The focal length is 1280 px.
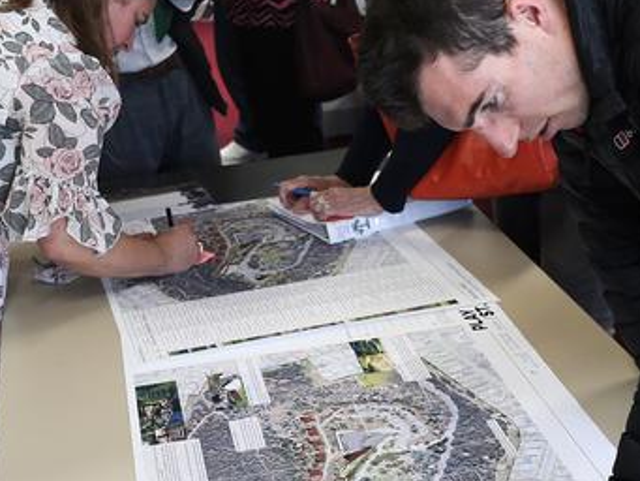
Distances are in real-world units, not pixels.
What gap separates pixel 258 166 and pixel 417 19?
48.2 inches

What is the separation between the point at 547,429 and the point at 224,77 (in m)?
2.81

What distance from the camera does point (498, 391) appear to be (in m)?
1.46

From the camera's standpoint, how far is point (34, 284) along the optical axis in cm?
191

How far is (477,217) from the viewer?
2.01 m

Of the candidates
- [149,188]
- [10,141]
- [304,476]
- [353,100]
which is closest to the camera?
[304,476]

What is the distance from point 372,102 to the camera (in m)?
1.23

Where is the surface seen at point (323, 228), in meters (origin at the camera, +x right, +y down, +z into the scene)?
(0.01, -0.02, 1.97)

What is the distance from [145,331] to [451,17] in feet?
2.47

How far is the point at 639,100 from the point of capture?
44.8 inches

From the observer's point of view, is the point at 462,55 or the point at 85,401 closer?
the point at 462,55

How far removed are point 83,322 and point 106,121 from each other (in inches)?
10.9

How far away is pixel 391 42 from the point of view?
1146 mm

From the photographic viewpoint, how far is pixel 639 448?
3.62 feet

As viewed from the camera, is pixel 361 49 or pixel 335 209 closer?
pixel 361 49

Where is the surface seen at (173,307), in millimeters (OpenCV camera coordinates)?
(-200, 91, 1773)

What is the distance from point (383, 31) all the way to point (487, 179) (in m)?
0.74

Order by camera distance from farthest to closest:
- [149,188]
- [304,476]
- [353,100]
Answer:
[353,100] > [149,188] > [304,476]

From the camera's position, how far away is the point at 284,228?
201cm

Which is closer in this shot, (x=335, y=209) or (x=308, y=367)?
(x=308, y=367)

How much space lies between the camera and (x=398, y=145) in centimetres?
185

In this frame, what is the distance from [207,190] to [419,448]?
96 centimetres

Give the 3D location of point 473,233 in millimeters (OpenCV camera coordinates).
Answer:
(234, -10, 1941)
